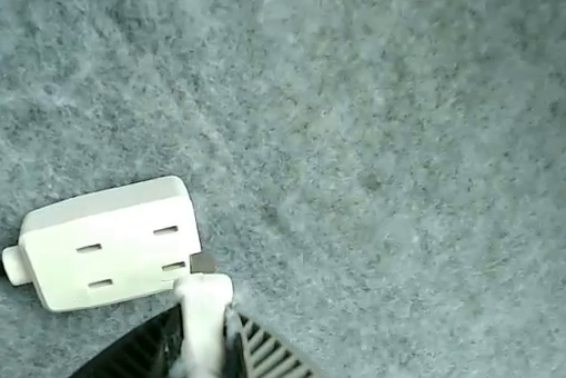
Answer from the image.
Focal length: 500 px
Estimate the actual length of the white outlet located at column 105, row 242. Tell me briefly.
I'd guess 5.7 cm.
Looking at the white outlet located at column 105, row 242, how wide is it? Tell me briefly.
I'd say 3.4 cm.
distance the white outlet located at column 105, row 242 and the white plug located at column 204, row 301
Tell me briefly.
Roughly 3.4 cm.
